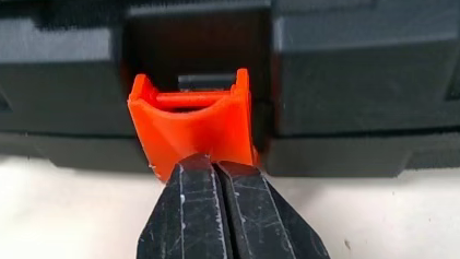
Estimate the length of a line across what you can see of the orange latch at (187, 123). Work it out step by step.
Physical span ≈ 3.0 cm
Edges: (135, 130), (250, 115)
Span in the image = √((250 - 135)² + (130 - 115)²) = 116 px
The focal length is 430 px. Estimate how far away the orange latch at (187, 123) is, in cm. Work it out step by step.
Distance from the camera = focal length × physical span / span in the image = 430 × 3.0 / 116 = 11.1 cm
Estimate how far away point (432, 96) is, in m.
0.098
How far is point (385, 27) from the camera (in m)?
0.089
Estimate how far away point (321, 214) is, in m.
0.125
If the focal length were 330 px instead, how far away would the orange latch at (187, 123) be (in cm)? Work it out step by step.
Distance from the camera = focal length × physical span / span in the image = 330 × 3.0 / 116 = 8.5 cm
